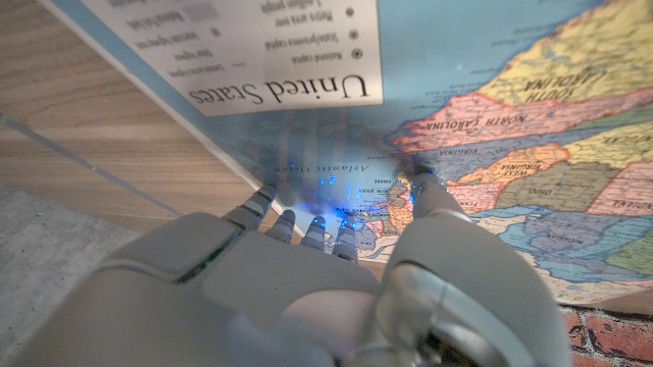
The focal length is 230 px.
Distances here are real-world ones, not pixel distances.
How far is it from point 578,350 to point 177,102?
73.1 cm

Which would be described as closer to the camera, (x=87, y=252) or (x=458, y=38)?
(x=458, y=38)

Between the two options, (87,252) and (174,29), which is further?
(87,252)

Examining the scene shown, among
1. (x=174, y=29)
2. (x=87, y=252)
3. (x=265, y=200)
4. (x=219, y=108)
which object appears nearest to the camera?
(x=174, y=29)

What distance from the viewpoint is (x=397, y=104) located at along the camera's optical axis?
0.09m

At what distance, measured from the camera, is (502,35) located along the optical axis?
6.7 cm

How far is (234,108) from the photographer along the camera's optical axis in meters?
0.11

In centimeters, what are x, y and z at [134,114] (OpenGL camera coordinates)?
(-12.3, 4.4, -14.2)

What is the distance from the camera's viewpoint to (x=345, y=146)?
0.12m

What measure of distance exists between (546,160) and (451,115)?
53 millimetres

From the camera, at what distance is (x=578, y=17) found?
0.06 meters

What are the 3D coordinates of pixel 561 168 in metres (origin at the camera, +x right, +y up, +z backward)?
(0.108, 0.010, -0.106)

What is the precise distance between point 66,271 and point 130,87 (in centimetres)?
44.3

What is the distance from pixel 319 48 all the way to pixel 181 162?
16.2cm

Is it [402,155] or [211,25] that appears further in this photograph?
[402,155]

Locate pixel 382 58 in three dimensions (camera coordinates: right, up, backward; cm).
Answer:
(1.8, 4.2, -7.7)

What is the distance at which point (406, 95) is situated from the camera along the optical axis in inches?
3.44

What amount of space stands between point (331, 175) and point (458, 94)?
0.07m

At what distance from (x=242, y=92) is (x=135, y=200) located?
281 millimetres

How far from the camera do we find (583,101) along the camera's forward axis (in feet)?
0.26

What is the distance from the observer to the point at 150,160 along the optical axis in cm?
19.0

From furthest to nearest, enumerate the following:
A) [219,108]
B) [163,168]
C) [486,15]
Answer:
[163,168] > [219,108] > [486,15]

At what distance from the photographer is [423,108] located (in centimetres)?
9.1
